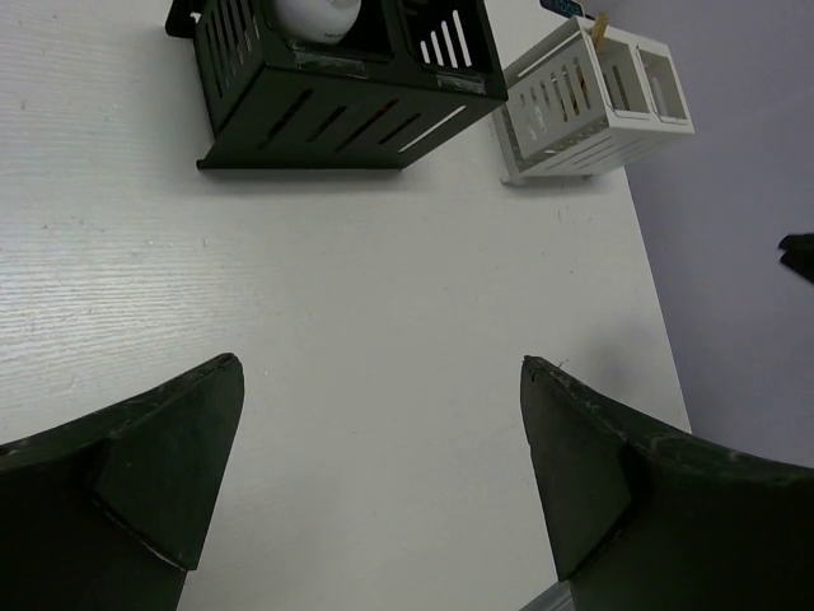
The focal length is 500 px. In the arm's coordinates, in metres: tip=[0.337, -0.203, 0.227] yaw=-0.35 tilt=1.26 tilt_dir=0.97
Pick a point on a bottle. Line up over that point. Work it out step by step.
Bottle: at (323, 22)
Where the gripper would land: (184, 412)
Offset right in the image ≈ 0.007 m
Offset up in the image ≈ 0.188 m
Image right, in the arm's axes = (cos(yaw), sin(yaw)) = (cos(-0.35), sin(-0.35)) = (0.939, -0.343)
Image up, in the arm's axes = (-sin(yaw), cos(yaw)) = (0.343, 0.939)
Move = offset right × image right + offset up × image up = 0.007 × (0.939, -0.343) + 0.188 × (0.343, 0.939) = (0.071, 0.174) m
Goal = tip + move = (0.337, -0.203) + (0.071, 0.174) = (0.408, -0.029) m
Length of the move = √(0.071² + 0.174²) = 0.188 m
Already lined up (within 0.02 m)? 0.188 ≥ 0.02, so no
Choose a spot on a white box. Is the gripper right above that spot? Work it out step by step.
White box: at (586, 111)
Where the gripper would land: (184, 412)
Offset right in the image ≈ 0.289 m
Offset up in the image ≈ 0.279 m
Image right, in the arm's axes = (cos(yaw), sin(yaw)) = (cos(-0.35), sin(-0.35)) = (0.939, -0.343)
Image up, in the arm's axes = (-sin(yaw), cos(yaw)) = (0.343, 0.939)
Move = offset right × image right + offset up × image up = 0.289 × (0.939, -0.343) + 0.279 × (0.343, 0.939) = (0.367, 0.163) m
Goal = tip + move = (0.337, -0.203) + (0.367, 0.163) = (0.704, -0.040) m
Length of the move = √(0.367² + 0.163²) = 0.402 m
Lined up (within 0.02 m)? 0.402 ≥ 0.02, so no
